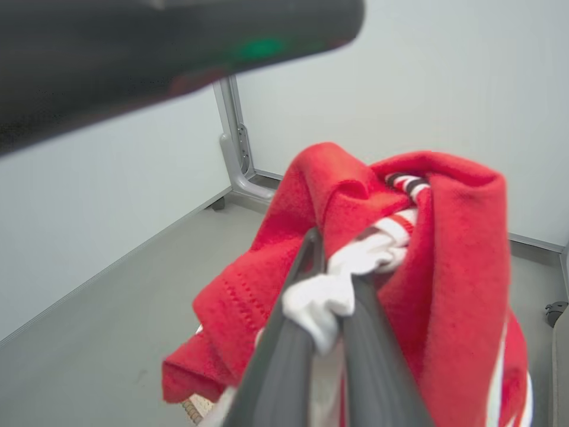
Query: I'd like the distance from the camera to the point at (401, 99). I need it in m.
Result: Somewhere near 0.651 m.
Query: I'd like the distance from the camera to the point at (351, 223). I need it in m.
Result: Somewhere near 0.093 m.
Query: I'd like the distance from the camera to the point at (437, 66). I need it in m.
Result: Somewhere near 0.575 m.
Query: I'd like the distance from the camera to the point at (351, 268). I need it in m.
Result: Somewhere near 0.081 m.
Query: I'd like the distance from the camera to the point at (6, 300). I need it in m.
Result: Somewhere near 0.569 m.
Query: I'd like the distance from the camera to the point at (240, 239). I need it in m.
Result: Somewhere near 0.878 m.
Query: what depth is the point at (558, 200) at
I need it in m.
Result: Maybe 0.563 m.
